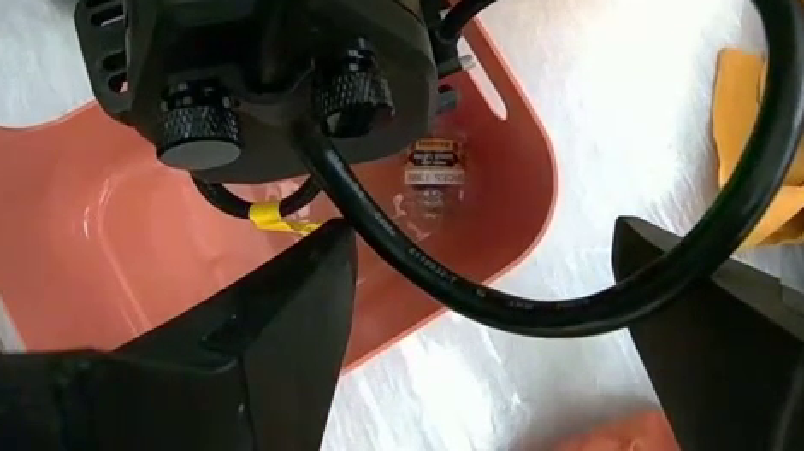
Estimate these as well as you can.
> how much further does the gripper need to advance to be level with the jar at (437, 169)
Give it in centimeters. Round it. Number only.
23
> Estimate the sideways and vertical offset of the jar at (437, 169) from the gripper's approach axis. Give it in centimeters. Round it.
left 1, down 9
